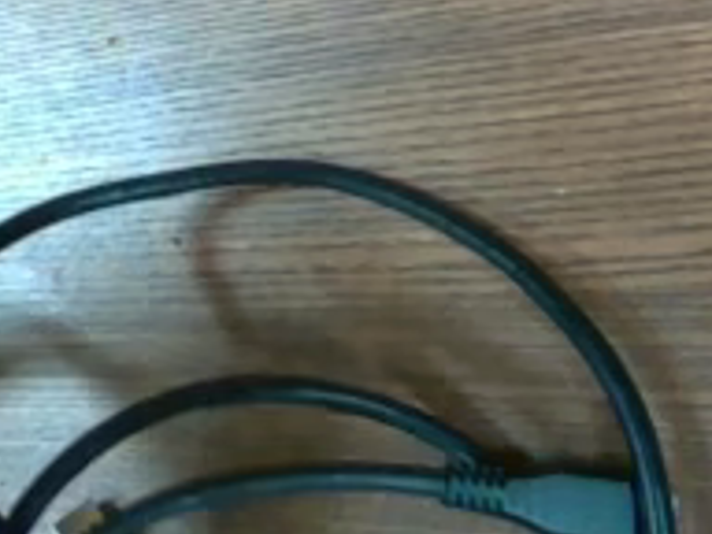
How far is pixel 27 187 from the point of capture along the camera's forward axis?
0.989 ft

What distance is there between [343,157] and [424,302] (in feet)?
0.122

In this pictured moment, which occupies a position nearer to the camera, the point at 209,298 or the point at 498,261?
the point at 498,261

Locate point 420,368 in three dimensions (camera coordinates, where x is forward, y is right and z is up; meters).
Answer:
(0.261, 0.013, -0.022)

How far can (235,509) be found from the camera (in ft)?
0.909

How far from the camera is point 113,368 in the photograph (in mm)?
290

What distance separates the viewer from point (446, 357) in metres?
0.259

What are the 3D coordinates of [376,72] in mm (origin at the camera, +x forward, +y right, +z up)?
(266, 4, 43)

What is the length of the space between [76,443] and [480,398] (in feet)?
0.326

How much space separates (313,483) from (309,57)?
95 millimetres

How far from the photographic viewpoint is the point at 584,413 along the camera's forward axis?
0.248 meters

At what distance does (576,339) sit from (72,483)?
0.424 ft

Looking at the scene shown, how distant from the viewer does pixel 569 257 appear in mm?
250

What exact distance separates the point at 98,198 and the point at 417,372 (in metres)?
0.090

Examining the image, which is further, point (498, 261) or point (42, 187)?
point (42, 187)

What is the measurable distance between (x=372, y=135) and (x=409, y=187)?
0.048 feet

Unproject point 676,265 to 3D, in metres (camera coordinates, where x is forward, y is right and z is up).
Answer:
(0.242, 0.061, 0.001)

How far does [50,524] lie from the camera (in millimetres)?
296

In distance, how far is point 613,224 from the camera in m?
0.247

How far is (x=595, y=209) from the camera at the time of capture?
24.8 centimetres
